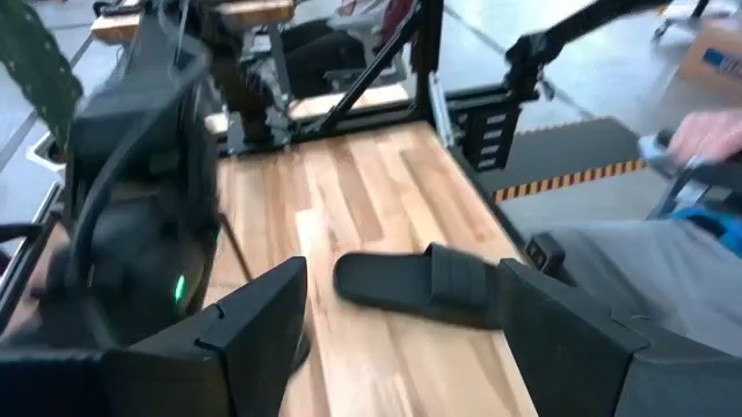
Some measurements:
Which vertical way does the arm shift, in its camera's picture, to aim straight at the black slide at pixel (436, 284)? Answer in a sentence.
In image space, the end effector points at the black slide at pixel (436, 284) after moving down.
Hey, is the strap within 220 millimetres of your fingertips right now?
no
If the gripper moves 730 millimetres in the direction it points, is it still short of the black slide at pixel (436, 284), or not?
no
